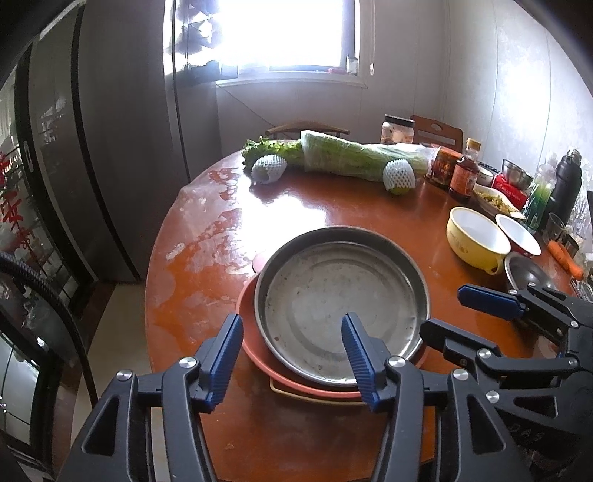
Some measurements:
How far is the surface at 188,224 from where the picture was taken? Answer: 309mm
Compute the depth of the surface at 338,241 in camera coordinates. Answer: 210mm
Judge whether the surface at 247,150 lies more than 700mm away from the camera. Answer: no
In this picture, how far from the camera is the surface at 249,349? Answer: 140mm
Need depth of the surface at 312,356 from the camera. Answer: 157mm
Roughly how far is the surface at 108,342 from the surface at 188,224 in the actual scene? Answer: 1114mm
I'm trying to figure out if the surface at 108,342 or the surface at 204,294 is closer to the camera. Which? Answer: the surface at 204,294
